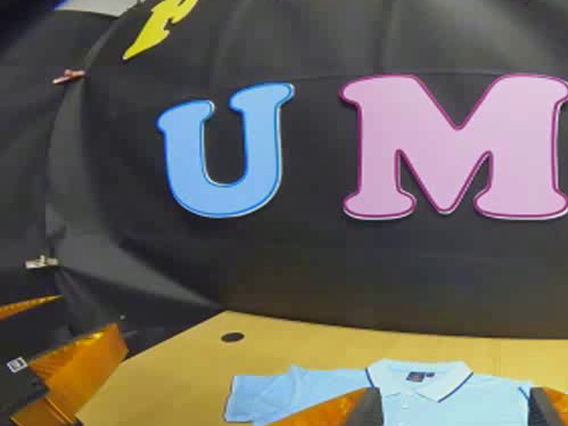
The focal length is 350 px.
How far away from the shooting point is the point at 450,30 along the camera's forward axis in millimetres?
400

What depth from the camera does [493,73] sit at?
0.390 m

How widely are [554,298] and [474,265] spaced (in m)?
0.177

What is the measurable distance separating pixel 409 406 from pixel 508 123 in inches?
19.35

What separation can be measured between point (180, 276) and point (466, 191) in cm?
65.0

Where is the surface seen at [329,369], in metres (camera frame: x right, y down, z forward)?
(0.061, 0.309, 0.555)

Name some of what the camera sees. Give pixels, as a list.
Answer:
- table [181,399]

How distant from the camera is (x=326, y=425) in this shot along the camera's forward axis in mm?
102

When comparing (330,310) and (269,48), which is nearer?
(269,48)

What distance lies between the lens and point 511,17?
13.64 inches

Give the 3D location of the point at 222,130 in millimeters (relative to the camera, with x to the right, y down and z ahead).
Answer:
(-141, -181, 647)

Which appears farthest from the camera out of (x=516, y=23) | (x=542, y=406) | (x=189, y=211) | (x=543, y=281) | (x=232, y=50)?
(x=189, y=211)

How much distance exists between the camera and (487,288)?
516 millimetres

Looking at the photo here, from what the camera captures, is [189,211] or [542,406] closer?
[542,406]

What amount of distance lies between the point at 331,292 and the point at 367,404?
0.583 meters

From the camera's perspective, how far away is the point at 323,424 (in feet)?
0.338

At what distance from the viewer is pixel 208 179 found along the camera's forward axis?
70.0 centimetres

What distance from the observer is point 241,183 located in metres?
0.661
